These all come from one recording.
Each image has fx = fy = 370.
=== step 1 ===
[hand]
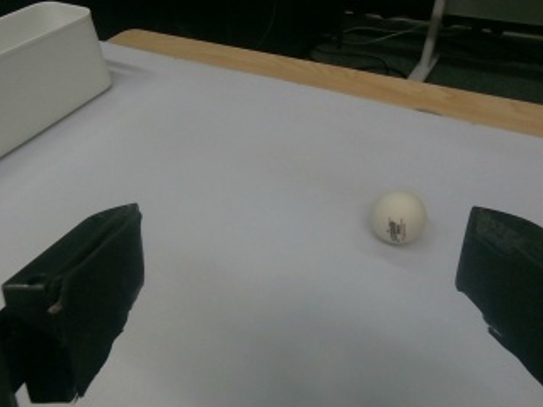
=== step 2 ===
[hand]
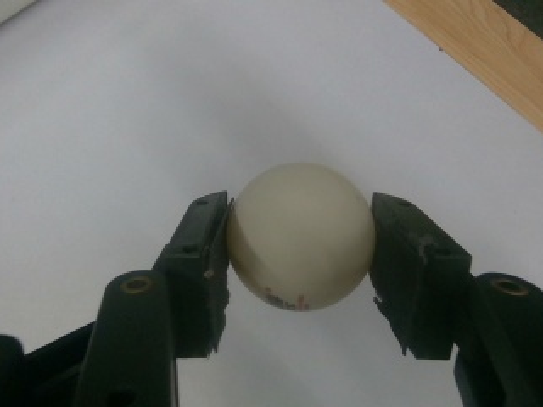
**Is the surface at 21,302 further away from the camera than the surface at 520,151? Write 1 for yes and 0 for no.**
0

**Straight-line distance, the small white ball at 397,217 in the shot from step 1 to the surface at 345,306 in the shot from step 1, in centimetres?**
~7.3 cm

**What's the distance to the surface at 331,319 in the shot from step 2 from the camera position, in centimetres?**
~22.6 cm

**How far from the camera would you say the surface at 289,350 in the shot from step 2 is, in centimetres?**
~21.9 cm

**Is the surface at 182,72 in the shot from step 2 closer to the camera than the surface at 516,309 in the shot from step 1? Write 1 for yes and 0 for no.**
0

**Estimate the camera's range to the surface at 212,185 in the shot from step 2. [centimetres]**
~23.6 cm

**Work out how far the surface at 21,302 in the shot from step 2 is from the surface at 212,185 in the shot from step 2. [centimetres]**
~12.9 cm

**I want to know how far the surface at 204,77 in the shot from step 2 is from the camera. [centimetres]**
~25.3 cm

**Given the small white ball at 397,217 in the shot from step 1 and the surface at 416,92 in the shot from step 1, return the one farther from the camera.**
the surface at 416,92 in the shot from step 1

